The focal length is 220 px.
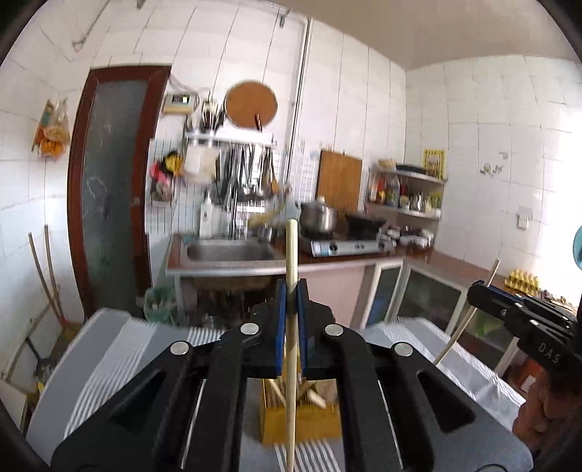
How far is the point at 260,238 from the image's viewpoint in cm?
147.9

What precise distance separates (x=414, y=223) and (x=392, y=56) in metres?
1.858

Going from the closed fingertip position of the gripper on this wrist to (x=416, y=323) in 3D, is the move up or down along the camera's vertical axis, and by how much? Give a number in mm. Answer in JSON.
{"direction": "down", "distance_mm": 275}

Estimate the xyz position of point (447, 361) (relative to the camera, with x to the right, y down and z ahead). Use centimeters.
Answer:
(42.6, 35.2, 41.8)

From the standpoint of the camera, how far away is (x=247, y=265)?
3.277 feet

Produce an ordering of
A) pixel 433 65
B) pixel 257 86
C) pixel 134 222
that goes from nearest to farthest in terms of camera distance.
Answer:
pixel 134 222 → pixel 257 86 → pixel 433 65

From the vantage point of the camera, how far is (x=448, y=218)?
1678 mm

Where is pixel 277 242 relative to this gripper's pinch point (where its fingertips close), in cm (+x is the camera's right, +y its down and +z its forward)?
(-8.4, 3.9, 132.8)

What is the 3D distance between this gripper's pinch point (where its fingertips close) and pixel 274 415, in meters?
0.211

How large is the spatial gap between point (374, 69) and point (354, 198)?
4.626 feet

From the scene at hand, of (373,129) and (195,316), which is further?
(373,129)

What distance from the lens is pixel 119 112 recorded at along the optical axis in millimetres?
981

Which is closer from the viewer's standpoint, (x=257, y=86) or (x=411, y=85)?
(x=257, y=86)

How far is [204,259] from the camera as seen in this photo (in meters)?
1.028

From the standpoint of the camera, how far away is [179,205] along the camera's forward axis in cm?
130.8

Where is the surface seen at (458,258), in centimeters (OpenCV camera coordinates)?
(148.7, 24.3, 157.1)

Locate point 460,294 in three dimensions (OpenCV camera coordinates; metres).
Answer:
(1.077, 0.403, 1.082)

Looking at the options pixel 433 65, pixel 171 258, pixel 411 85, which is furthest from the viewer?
pixel 411 85

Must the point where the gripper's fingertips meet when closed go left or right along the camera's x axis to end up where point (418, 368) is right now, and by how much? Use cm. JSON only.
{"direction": "right", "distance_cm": 4.0}

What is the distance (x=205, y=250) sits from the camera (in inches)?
45.34

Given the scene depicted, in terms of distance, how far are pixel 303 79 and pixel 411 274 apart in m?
1.696

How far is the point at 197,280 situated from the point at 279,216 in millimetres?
791

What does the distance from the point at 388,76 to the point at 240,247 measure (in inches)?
90.31

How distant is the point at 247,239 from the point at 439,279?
1308mm

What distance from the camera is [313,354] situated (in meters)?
0.068

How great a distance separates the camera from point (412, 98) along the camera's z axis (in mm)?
1916
